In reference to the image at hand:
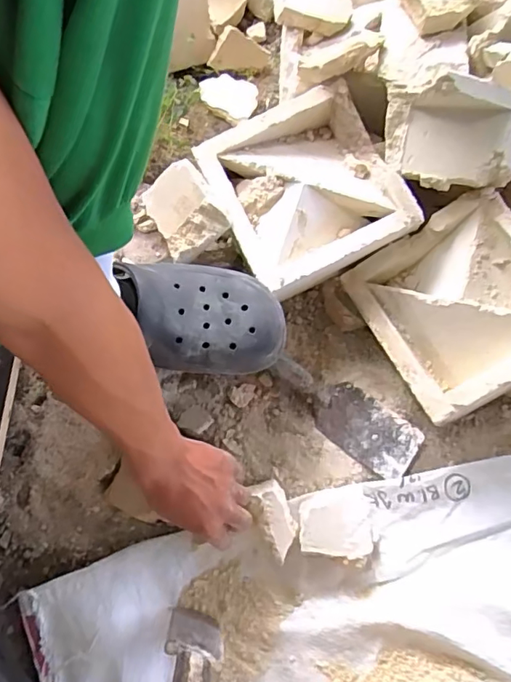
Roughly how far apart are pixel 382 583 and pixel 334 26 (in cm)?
68.6

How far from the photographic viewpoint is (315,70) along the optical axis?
1.936 feet

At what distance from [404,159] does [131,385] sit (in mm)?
421

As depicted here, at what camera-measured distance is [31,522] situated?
1.919ft

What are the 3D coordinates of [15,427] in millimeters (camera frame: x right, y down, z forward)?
(-284, 101, 610)

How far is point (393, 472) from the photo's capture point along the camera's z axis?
61.3 centimetres

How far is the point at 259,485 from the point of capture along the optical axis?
59.1cm

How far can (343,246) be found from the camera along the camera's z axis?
585 mm

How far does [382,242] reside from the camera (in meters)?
0.60

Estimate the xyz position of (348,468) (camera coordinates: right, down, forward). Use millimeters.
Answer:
(105, 142, 615)

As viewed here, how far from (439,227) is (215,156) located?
27.4 cm

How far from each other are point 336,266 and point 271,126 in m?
0.19

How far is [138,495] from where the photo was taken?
59.4 cm

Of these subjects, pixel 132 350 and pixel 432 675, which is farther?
pixel 432 675

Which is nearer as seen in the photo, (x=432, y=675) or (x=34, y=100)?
(x=34, y=100)

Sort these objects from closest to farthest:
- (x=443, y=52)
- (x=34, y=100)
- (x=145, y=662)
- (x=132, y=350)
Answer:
1. (x=34, y=100)
2. (x=132, y=350)
3. (x=145, y=662)
4. (x=443, y=52)

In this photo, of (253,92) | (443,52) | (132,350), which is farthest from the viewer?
(253,92)

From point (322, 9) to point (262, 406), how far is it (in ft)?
1.76

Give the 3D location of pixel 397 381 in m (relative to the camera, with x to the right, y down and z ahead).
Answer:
(0.168, 0.046, 0.638)

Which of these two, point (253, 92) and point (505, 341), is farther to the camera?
point (253, 92)

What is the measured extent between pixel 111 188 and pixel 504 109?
43.7 centimetres

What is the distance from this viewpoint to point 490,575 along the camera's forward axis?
60.4 cm

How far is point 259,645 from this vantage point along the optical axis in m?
0.58
